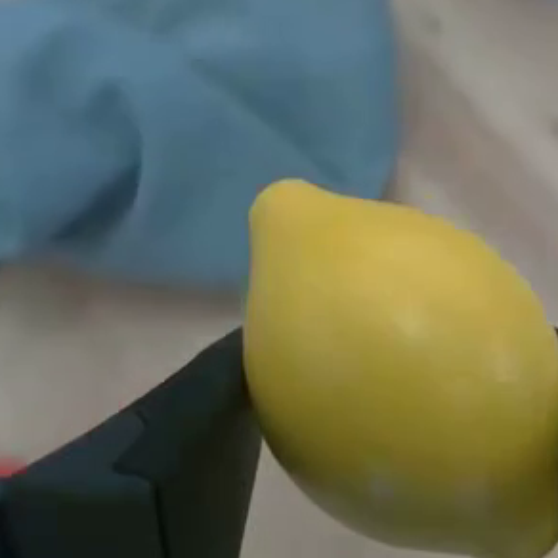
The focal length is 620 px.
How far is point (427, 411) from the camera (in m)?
0.071
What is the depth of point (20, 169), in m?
0.186
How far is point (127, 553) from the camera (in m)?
0.053
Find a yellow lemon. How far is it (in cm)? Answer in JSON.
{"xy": [406, 362], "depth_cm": 7.2}
